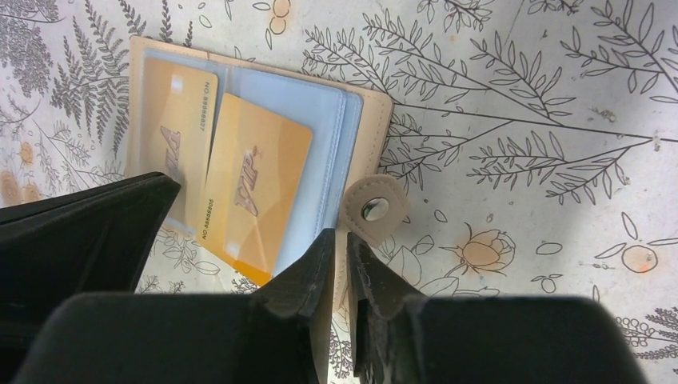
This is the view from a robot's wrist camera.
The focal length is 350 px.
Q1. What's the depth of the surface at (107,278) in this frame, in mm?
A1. 165 mm

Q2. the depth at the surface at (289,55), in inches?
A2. 6.2 in

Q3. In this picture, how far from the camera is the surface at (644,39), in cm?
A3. 10.3 cm

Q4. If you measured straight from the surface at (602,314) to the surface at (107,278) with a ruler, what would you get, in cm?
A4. 19.4 cm

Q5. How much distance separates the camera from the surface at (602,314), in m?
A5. 0.032 m

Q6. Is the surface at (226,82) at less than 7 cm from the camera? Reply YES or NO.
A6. NO

